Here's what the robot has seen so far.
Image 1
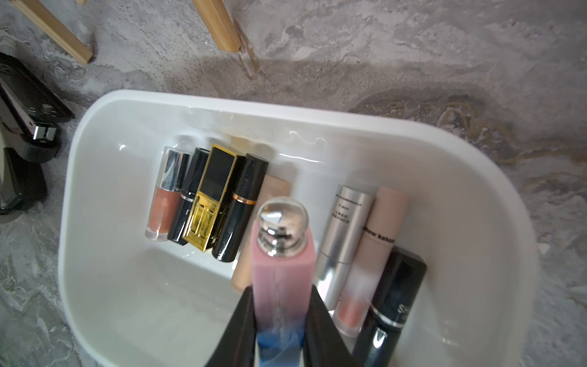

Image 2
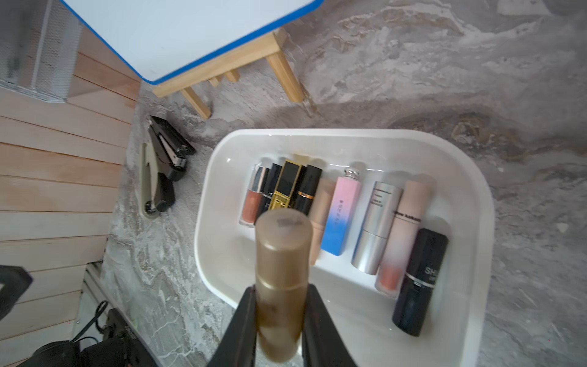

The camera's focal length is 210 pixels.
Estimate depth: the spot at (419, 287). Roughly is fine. About 161 mm.
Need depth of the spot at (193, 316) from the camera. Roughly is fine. About 334 mm.
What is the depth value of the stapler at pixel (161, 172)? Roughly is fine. About 392 mm.
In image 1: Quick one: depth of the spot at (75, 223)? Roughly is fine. About 143 mm.
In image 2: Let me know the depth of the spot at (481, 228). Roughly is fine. About 121 mm.
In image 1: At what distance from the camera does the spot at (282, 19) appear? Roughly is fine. About 161 mm.
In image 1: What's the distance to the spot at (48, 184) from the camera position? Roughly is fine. About 257 mm.
